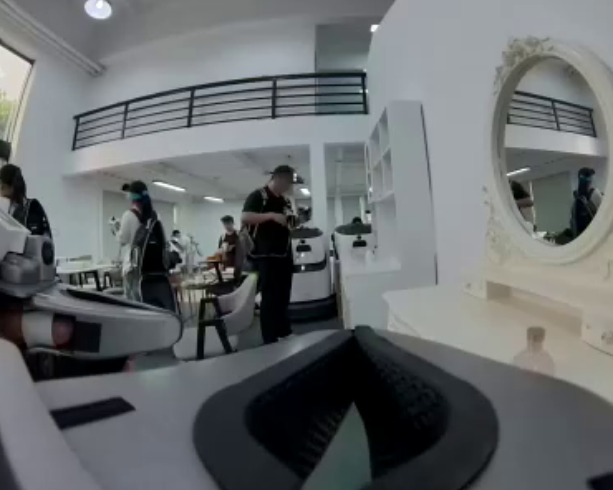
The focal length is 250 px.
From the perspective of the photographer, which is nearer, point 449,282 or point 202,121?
point 449,282

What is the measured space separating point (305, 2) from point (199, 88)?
7.740 feet

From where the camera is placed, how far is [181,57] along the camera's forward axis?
12.398 ft

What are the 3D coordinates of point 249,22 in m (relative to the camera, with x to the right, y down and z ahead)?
(-1.155, -3.706, 3.341)

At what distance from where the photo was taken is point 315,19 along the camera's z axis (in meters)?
3.271

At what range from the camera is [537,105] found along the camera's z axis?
48.4 cm

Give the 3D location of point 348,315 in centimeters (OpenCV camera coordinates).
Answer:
(28.1, 49.1, 171.7)

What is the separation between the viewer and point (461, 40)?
801 millimetres

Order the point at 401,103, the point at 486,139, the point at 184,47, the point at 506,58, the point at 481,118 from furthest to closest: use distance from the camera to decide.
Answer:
the point at 184,47
the point at 401,103
the point at 481,118
the point at 486,139
the point at 506,58

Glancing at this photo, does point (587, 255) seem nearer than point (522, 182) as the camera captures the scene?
Yes

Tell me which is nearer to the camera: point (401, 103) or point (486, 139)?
point (486, 139)

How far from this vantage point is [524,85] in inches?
20.08

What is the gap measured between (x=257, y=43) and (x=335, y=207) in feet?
11.065

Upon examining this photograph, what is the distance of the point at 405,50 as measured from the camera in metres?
1.567

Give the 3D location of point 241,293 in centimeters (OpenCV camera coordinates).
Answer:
(-42.1, 31.5, 164.1)

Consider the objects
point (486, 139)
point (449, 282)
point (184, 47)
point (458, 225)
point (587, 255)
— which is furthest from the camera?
point (184, 47)

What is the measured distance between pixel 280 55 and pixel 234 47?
0.909 m

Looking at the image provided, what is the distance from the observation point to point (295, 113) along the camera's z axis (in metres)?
3.617

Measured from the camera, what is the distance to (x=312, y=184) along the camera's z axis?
3563mm

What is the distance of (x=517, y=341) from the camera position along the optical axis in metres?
0.429

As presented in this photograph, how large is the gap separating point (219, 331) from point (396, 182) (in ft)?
4.529

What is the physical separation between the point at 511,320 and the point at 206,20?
18.429 feet

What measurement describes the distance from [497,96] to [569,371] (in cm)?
83.7
